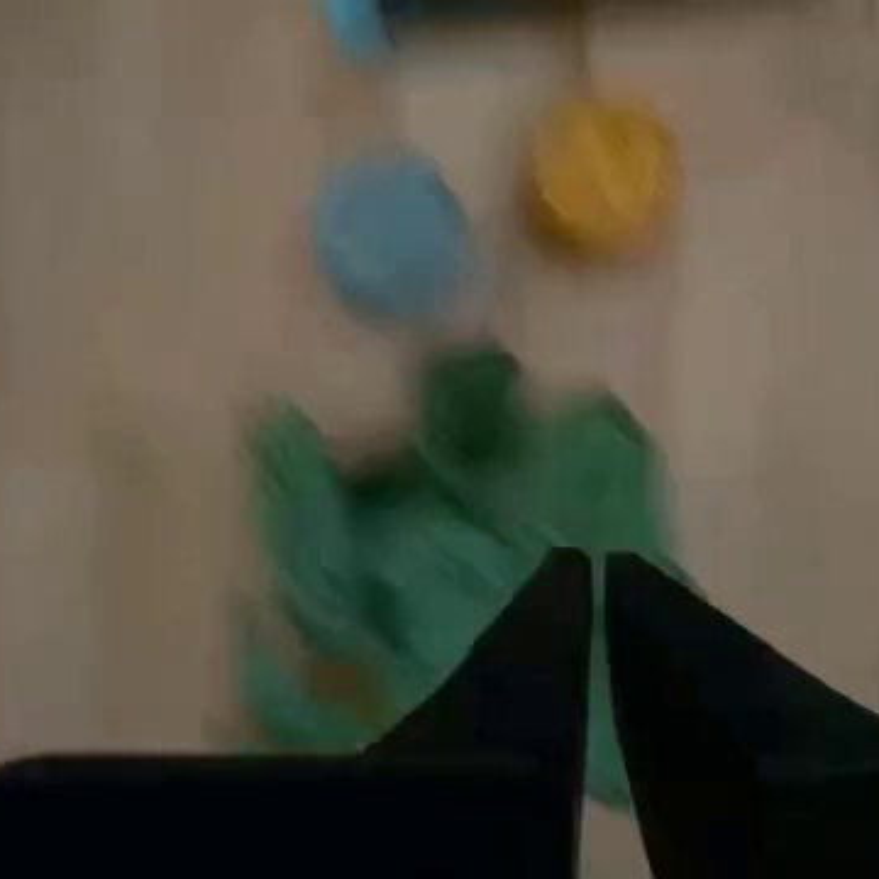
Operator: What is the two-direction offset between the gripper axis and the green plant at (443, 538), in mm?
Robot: It's 43 mm to the left and 97 mm down in the gripper's frame.
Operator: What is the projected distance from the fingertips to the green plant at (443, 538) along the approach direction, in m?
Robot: That'd be 0.207 m.
